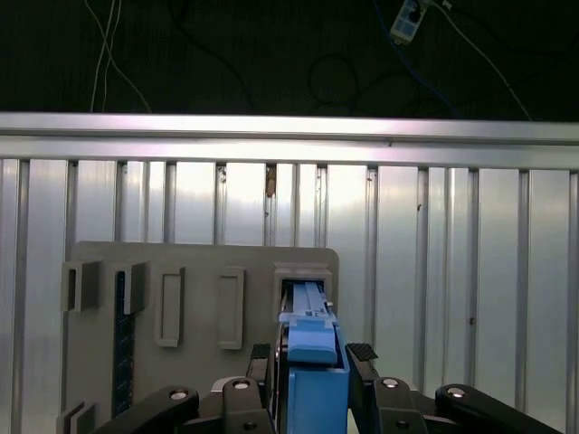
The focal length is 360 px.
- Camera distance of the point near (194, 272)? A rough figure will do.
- Roughly 11 in.
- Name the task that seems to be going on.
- Inserting or removing a blue part
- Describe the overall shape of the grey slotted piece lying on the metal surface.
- Flat rectangle with rounded corners
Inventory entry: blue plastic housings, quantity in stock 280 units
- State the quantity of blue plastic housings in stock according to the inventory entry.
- The inventory entry lists 280 units in stock.
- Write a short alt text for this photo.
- A black robot gripper holds a blue object at a grey slotted holder on a ribbed metal surface.
